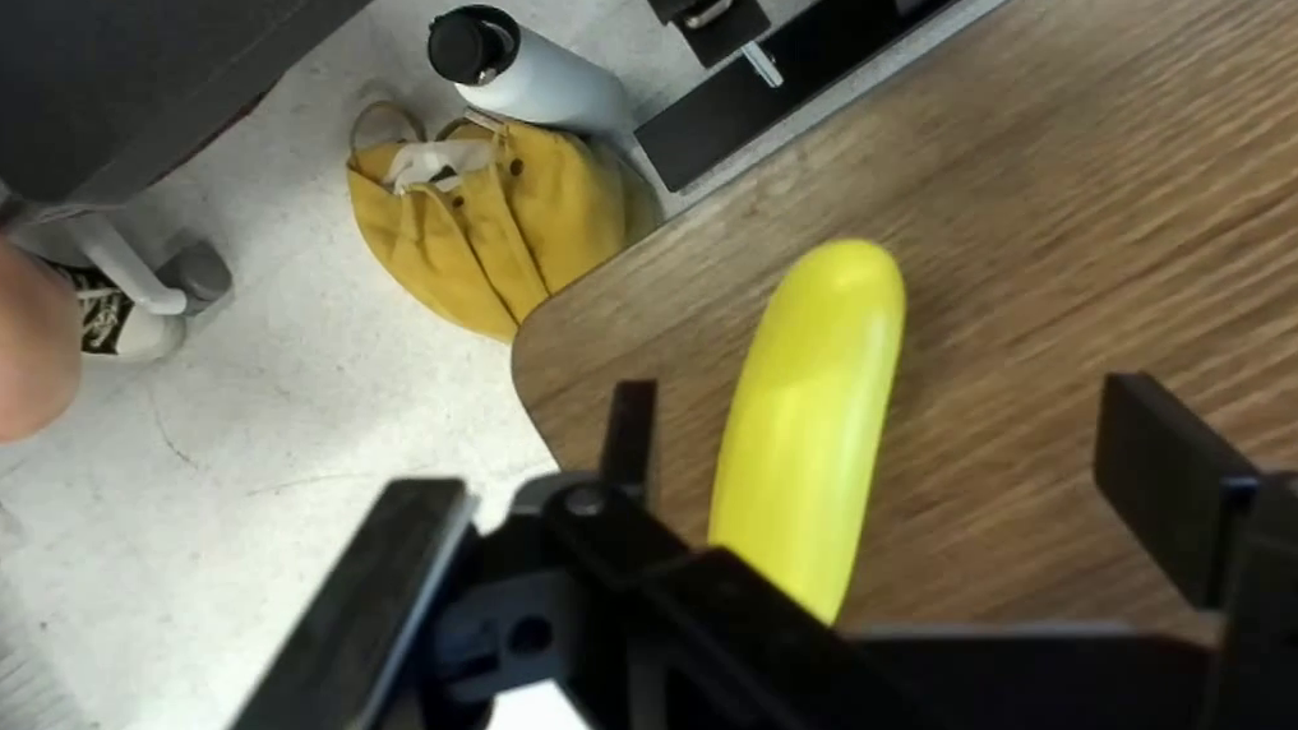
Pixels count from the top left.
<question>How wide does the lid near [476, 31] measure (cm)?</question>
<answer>6cm</answer>
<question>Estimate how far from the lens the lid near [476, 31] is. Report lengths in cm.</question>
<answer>66cm</answer>
